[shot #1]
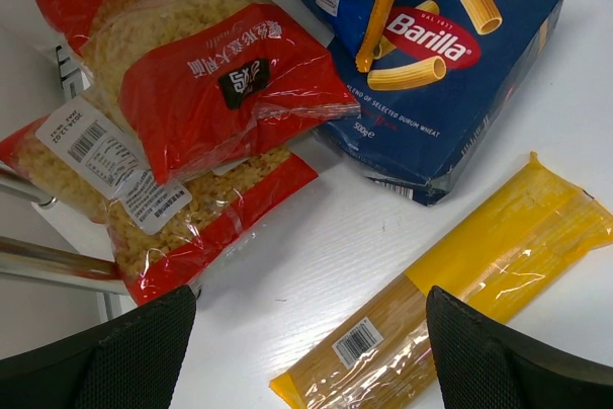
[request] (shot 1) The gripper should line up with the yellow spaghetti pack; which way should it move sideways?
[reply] right
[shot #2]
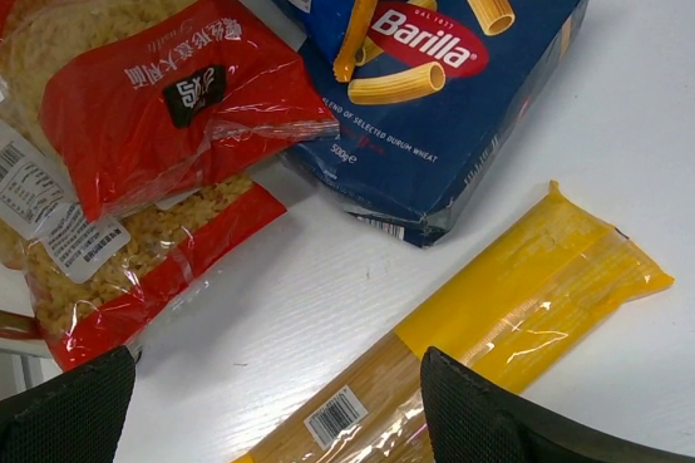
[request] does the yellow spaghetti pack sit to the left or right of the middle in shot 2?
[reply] right
